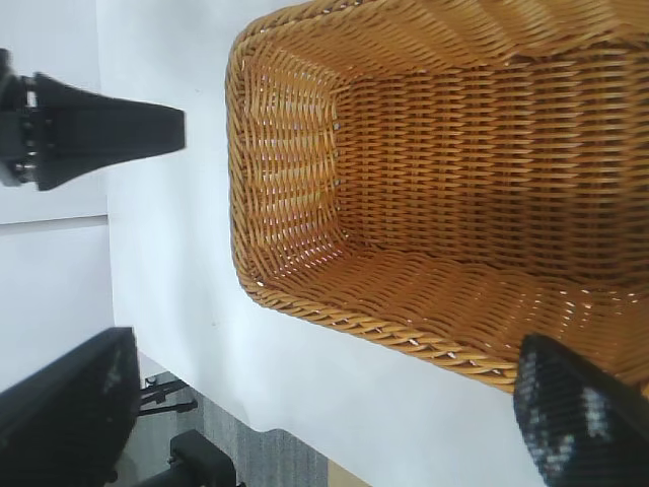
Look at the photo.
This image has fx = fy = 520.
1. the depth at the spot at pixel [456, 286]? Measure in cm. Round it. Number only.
31
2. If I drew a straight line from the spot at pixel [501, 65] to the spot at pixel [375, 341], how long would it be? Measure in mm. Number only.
173
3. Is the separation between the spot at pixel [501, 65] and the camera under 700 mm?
yep
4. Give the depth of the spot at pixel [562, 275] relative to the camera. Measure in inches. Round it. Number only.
11
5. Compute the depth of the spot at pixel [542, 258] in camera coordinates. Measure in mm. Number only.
296
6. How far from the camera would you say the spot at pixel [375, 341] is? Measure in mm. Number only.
283
